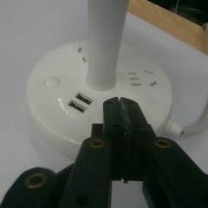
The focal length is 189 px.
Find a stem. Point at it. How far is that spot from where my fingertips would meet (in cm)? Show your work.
Where the fingertips would meet: pixel (115, 114), depth ≈ 11.2 cm
Stem: pixel (105, 39), depth ≈ 11.3 cm
Forward = object depth − fingertip depth = 11.3 − 11.2 = 0.1 cm
Right of the fingertips ≈ -0.6 cm
Down from the fingertips ≈ -4.5 cm
Straight-line distance = √(forward² + right² + down²) = √(0.1² + (-0.6)² + (-4.5)²) = 4.5 cm
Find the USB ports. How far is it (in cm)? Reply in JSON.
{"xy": [77, 106], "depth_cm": 13.5}
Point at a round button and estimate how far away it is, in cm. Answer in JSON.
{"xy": [52, 81], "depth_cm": 14.9}
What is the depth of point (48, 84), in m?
0.147
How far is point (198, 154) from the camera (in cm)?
15.3
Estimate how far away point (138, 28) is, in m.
0.260
